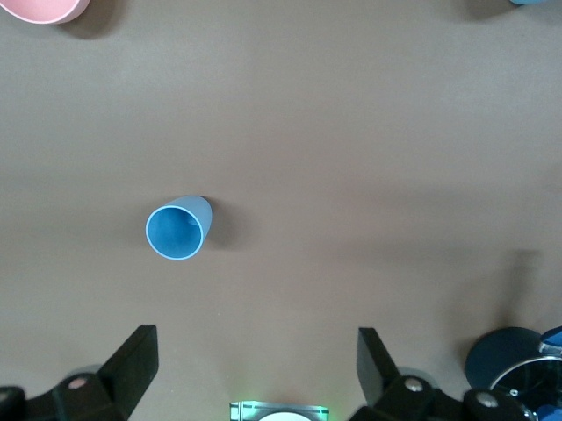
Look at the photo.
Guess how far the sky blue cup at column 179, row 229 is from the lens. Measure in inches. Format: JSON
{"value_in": 20.7}
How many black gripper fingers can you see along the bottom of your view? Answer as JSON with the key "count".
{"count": 2}
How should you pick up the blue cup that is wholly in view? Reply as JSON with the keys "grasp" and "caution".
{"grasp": "close the fingers around opposite sides of the cup", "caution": "squeeze gently and avoid tipping it over"}
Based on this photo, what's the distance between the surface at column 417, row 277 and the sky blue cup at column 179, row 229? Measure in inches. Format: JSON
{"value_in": 15.8}
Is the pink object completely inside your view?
No, it's cut off.
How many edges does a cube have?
Twelve edges.
